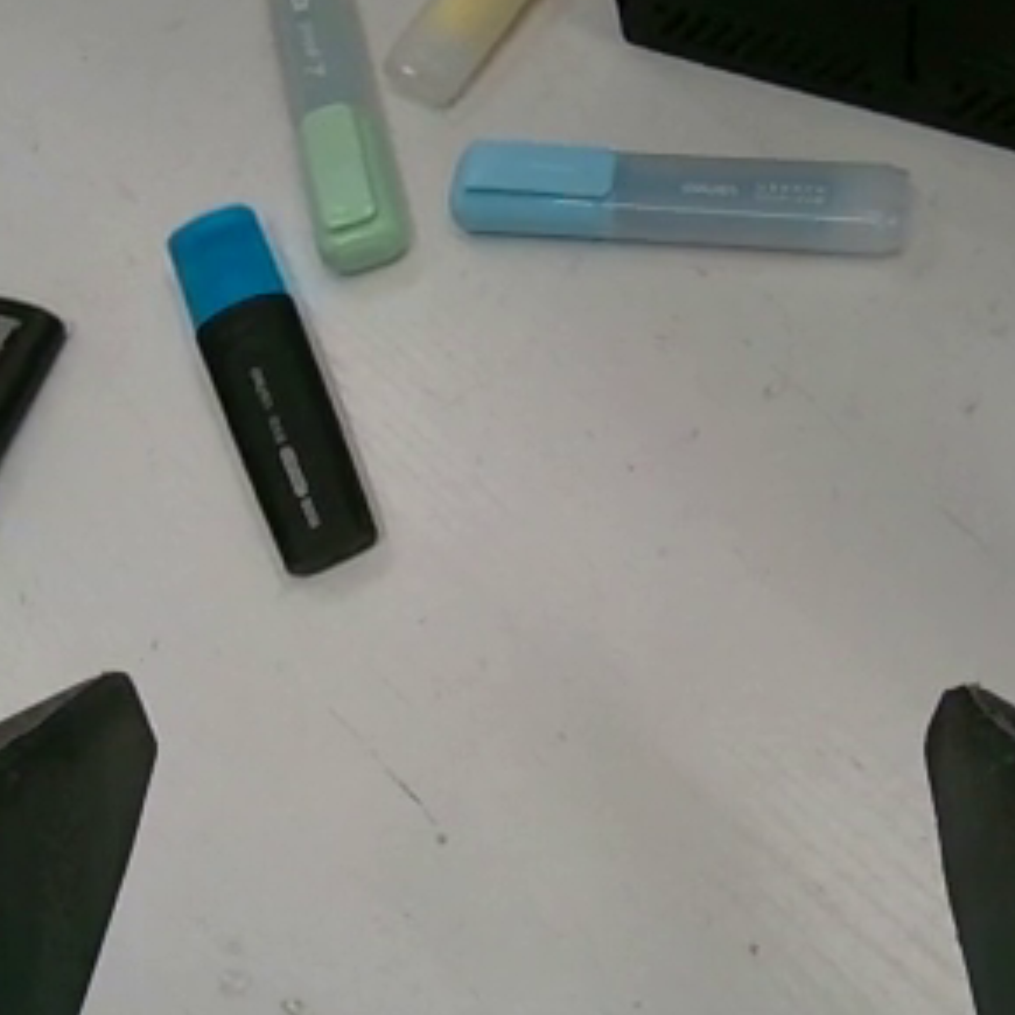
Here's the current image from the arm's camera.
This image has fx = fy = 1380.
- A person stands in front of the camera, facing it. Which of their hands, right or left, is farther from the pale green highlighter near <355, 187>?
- left
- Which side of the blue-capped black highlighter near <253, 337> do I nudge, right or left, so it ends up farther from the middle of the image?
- right
